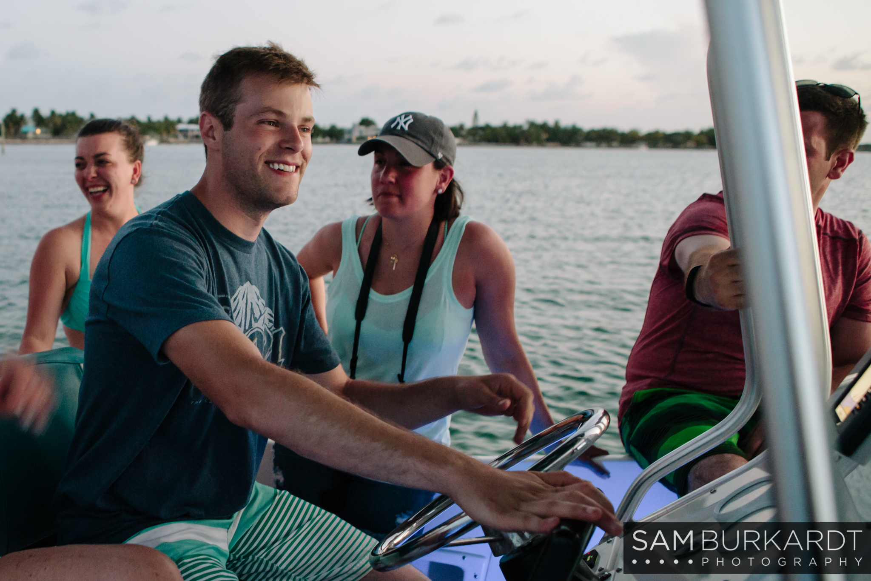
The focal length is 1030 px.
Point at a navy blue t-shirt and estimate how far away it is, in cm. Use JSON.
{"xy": [152, 396], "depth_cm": 155.5}
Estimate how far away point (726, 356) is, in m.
2.08
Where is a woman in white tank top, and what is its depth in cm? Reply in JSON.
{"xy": [390, 293], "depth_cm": 239.6}
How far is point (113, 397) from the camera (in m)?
1.55
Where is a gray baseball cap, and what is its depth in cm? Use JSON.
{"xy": [415, 138], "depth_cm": 233.4}
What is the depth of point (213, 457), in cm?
162.6
